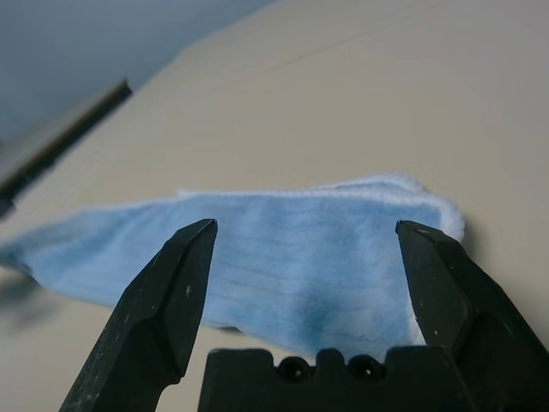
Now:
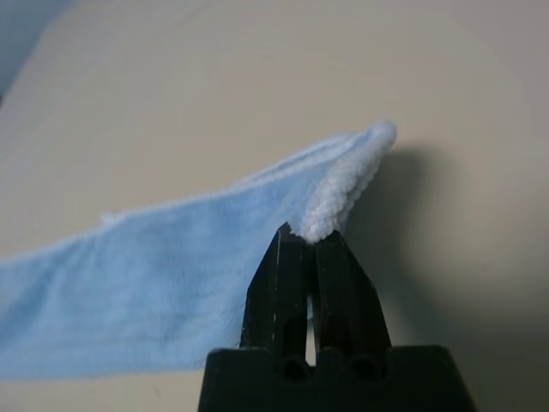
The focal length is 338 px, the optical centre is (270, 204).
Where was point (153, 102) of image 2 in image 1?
[253, 118]
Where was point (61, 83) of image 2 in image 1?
[187, 90]
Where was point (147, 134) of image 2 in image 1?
[238, 140]
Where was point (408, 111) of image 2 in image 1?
[468, 171]
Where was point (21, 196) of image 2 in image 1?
[124, 164]
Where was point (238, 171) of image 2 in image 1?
[301, 184]
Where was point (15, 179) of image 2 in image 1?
[124, 151]
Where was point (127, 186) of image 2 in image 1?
[207, 175]
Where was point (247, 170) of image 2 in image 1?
[309, 185]
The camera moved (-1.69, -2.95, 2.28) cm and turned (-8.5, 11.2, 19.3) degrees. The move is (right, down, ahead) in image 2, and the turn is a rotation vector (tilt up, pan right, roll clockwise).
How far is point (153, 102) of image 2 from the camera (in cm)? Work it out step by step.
Match in image 1: (253, 118)
Lens distortion: small
Corrected for the turn = (253, 118) rotated by (8.5, -11.2, -19.3) degrees = (144, 82)
Disparity in y = 82 - 102 = -20 px
Pixels from centre = 82 - 204 = -122 px
Depth = (focal length * move down - pixels from centre * move ahead) / disparity = (338 * (-2.95) - (-122) * 2.28) / (-20) = (-997.1 - (-278.16)) / (-20) = -718.94 / (-20) = 35.9 cm
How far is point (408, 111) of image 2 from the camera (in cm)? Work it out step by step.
Match in image 1: (468, 171)
Lens distortion: small
Corrected for the turn = (468, 171) rotated by (8.5, -11.2, -19.3) degrees = (366, 74)
Disparity in x = 366 - 408 = -42 px
Pixels from centre = 366 - 270 = 96 px
Depth = (focal length * move right - pixels from centre * move ahead) / disparity = (338 * (-1.69) - 96 * 2.28) / (-42) = (-571.22 - 218.88) / (-42) = -790.1 / (-42) = 18.8 cm
